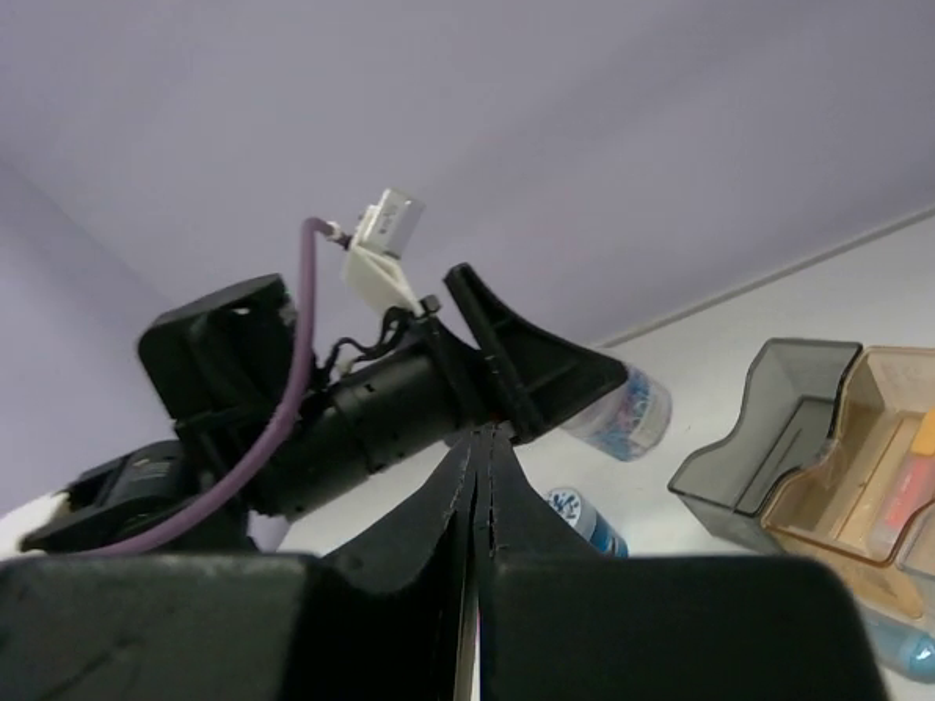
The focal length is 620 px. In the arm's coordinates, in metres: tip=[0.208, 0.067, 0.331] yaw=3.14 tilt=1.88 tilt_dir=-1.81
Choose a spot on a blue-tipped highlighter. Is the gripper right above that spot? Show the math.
Blue-tipped highlighter: pixel (904, 648)
Spot straight below the gripper: below the picture
Error right in the picture ≈ 0.057 m
Error up in the picture ≈ 0.101 m
Picture right, in the arm's axes = (cos(yaw), sin(yaw)) = (cos(3.14), sin(3.14)) = (-1.000, 0.002)
Picture up, in the arm's axes = (-sin(yaw), cos(yaw)) = (-0.002, -1.000)
Move = error right · picture right + error up · picture up = 0.057 · (-1.000, 0.002) + 0.101 · (-0.002, -1.000) = (-0.057, -0.101) m
Target = tip + move = (0.208, 0.067) + (-0.057, -0.101) = (0.151, -0.034) m
Distance to move = √((-0.057)² + (-0.101)²) = 0.116 m
Lined up (within 0.02 m)? 0.116 ≥ 0.02, so no
